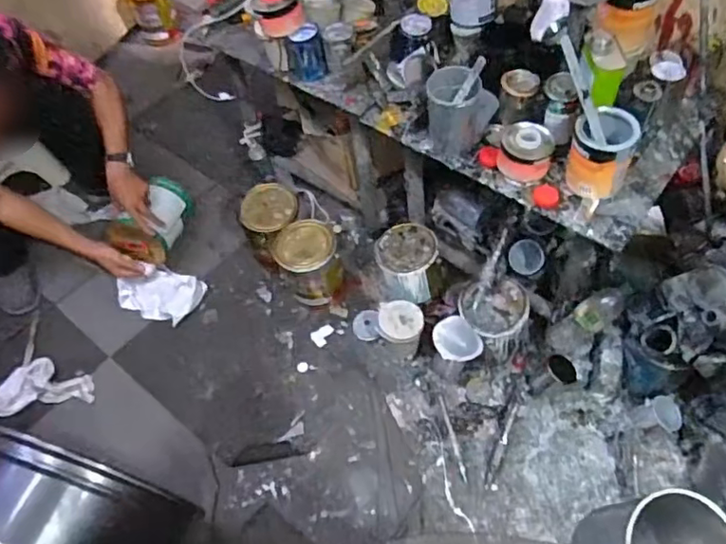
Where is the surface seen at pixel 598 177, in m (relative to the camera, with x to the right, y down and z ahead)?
(0.418, -0.168, 0.992)

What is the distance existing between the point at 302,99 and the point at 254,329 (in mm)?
639

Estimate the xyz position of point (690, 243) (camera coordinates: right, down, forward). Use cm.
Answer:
(71.7, -6.3, 120.7)

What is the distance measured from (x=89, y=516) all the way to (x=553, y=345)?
104.1 centimetres

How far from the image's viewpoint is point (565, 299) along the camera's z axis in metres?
1.341

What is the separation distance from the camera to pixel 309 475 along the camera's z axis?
138.2 centimetres

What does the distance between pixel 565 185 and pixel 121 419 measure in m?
1.202

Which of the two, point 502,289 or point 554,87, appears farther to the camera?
point 502,289

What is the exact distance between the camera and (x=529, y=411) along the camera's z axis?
142.2 cm

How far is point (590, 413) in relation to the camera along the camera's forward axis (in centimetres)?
138.0

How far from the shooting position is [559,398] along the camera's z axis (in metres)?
1.414

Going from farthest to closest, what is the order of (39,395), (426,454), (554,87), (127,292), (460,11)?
(127,292) → (39,395) → (426,454) → (460,11) → (554,87)

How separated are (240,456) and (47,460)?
45.3cm

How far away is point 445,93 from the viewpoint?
111.3 cm

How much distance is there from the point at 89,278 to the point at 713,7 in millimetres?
1711

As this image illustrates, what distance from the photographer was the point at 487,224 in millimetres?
1408

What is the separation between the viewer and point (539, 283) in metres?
1.379

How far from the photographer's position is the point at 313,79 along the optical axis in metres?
1.301

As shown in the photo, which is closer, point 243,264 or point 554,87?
point 554,87

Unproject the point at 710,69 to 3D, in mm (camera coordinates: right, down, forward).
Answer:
(728, -425, 1151)

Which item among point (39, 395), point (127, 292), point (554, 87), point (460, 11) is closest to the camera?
point (554, 87)

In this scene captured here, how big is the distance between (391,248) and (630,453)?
0.743m
